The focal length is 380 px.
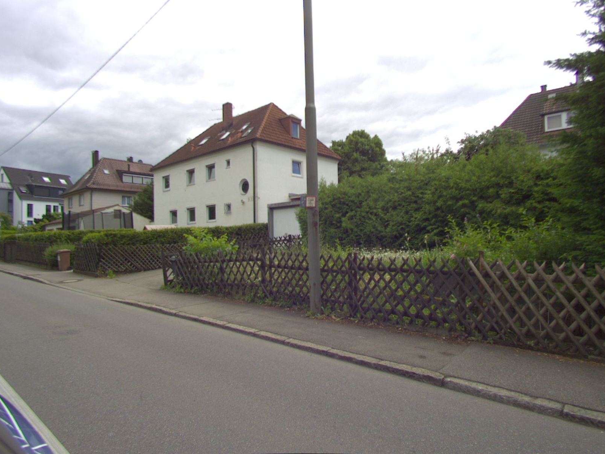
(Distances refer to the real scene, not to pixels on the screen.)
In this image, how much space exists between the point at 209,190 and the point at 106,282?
47.7 ft

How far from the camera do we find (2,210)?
6511cm

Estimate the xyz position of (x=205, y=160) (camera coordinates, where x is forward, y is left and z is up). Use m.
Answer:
(27.18, 6.96, 4.65)

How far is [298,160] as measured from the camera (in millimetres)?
26272

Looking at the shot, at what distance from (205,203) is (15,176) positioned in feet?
204

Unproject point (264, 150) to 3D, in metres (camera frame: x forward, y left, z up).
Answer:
(23.98, 2.37, 4.70)

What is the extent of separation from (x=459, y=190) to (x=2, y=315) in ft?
33.6

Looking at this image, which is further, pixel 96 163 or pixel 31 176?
pixel 31 176

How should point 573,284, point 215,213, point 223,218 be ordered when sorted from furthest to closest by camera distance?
point 215,213 > point 223,218 > point 573,284

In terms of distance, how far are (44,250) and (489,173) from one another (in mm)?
19947

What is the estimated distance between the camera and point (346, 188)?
1160 centimetres

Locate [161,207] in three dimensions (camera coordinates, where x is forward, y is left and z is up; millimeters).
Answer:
(31322, 11641, 1593)

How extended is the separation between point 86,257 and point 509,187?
14585 mm

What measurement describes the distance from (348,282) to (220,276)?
3.70m

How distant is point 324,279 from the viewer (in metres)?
6.71

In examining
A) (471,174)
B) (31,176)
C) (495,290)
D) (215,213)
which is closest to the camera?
(495,290)

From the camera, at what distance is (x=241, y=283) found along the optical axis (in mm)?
8300

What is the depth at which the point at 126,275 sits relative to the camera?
1441cm

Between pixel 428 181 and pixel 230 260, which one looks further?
pixel 428 181

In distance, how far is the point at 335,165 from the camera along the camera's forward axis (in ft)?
97.3

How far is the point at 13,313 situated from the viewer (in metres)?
7.67

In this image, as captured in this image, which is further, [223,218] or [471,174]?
[223,218]

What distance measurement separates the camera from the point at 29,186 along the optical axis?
224 feet
